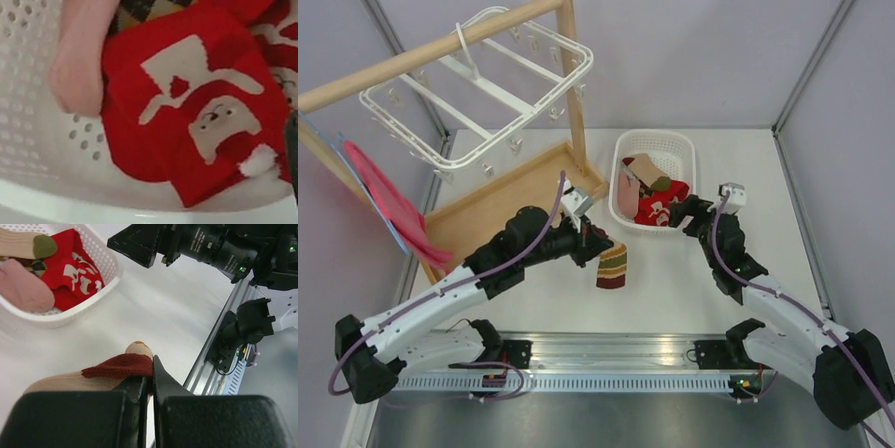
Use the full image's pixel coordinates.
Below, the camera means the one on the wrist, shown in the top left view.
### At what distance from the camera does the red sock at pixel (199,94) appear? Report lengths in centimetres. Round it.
28cm

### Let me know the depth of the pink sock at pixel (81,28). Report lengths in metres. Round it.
0.33m

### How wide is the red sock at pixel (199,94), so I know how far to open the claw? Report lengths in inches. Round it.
4in

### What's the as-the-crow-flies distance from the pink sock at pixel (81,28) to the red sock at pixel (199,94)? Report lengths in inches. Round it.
4in

